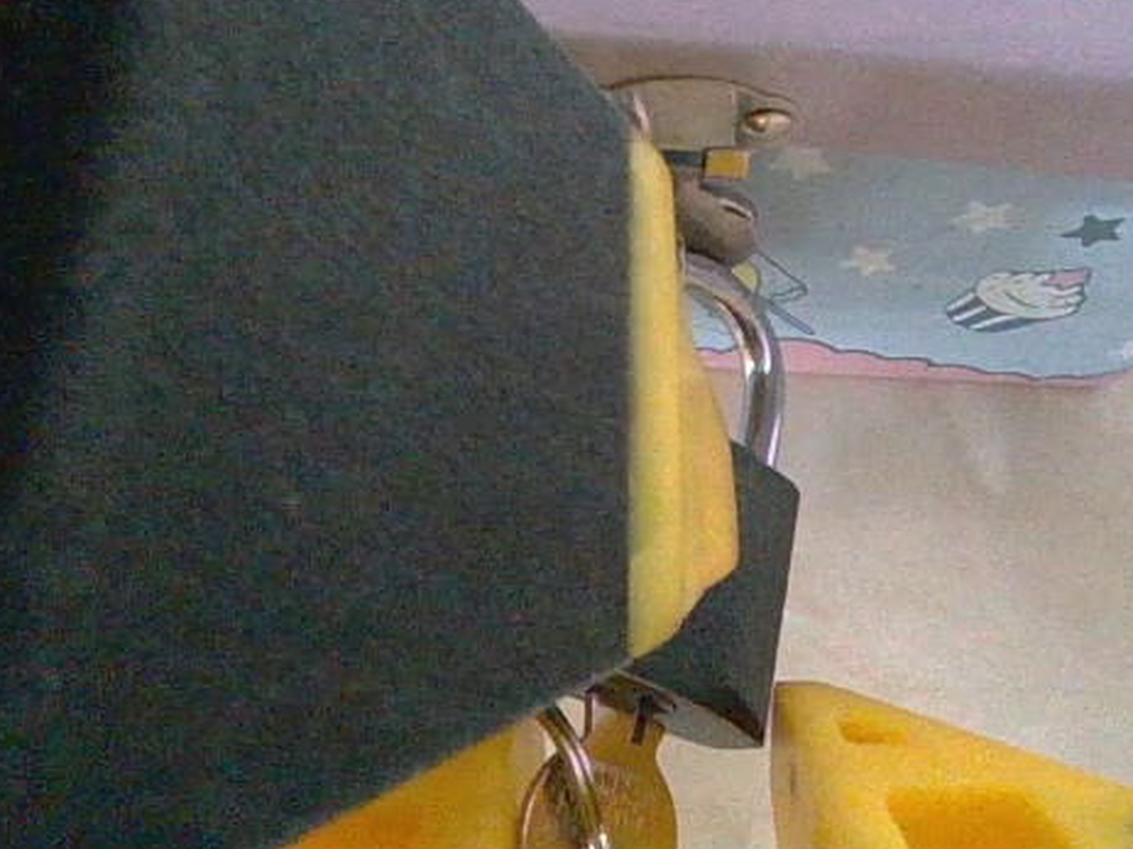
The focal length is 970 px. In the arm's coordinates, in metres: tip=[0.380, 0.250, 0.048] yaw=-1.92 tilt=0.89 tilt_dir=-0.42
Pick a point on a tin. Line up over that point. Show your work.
Tin: at (1046, 135)
Going straight down, the gripper lands at: (660, 728)
Offset right in the image: about 0.033 m
Offset up in the image: about 0.048 m
Image right, in the arm's axes = (cos(yaw), sin(yaw)) = (cos(-1.92), sin(-1.92)) = (-0.342, -0.940)
Image up, in the arm's axes = (-sin(yaw), cos(yaw)) = (0.940, -0.342)
Move = offset right * image right + offset up * image up = 0.033 * (-0.342, -0.940) + 0.048 * (0.940, -0.342) = (0.034, -0.047) m
New position = tip + move = (0.380, 0.250) + (0.034, -0.047) = (0.414, 0.203) m
Distance to move = sqrt(0.034^2 + (-0.047)^2) = 0.058 m
Already lined up (within 0.02 m)? 0.058 >= 0.02, so no
